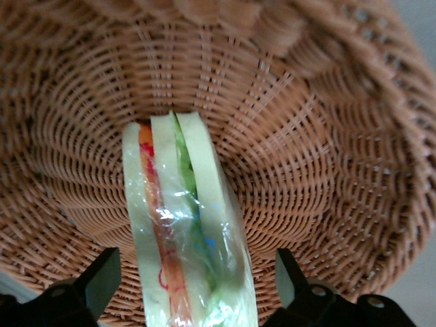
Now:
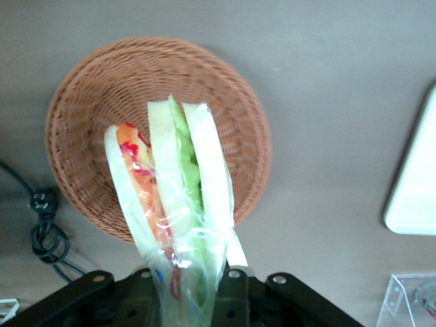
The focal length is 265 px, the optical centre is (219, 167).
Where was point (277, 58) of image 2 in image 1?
out of view
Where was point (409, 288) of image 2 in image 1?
out of view
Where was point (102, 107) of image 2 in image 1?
[62, 78]
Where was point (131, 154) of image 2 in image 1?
moved
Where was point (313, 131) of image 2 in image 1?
out of view
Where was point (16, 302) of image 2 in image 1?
out of view
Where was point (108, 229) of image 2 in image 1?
hidden
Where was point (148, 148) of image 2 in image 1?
moved
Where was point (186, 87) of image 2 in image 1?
[267, 86]
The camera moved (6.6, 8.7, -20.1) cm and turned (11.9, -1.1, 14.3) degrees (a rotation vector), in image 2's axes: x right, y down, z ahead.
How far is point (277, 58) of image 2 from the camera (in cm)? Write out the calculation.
Same point in image 1: out of view, so can't triangulate
Estimated depth ≈ 35.6 cm
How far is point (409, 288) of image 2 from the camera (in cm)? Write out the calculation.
Same point in image 1: out of view, so can't triangulate
Estimated depth ≈ 52.6 cm
